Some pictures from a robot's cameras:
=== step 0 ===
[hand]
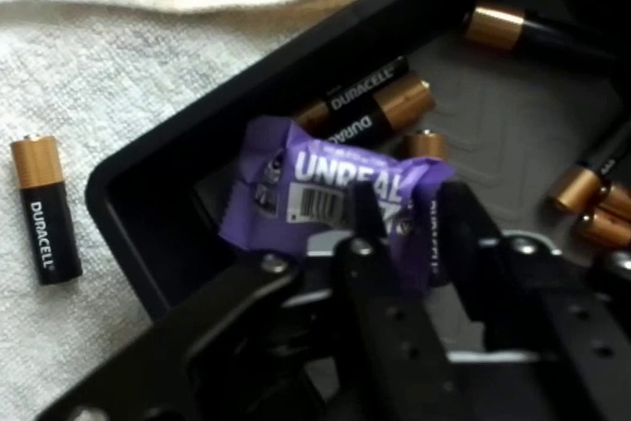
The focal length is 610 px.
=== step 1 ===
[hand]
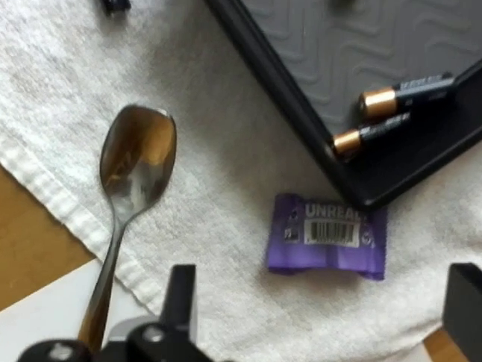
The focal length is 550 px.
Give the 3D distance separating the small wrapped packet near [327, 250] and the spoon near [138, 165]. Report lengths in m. ~0.119 m
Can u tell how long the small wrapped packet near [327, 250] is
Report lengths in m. 0.069 m, roughly.
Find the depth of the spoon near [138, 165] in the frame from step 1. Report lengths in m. Somewhere near 0.290 m.
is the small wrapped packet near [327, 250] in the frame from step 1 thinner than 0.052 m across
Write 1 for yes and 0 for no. 1
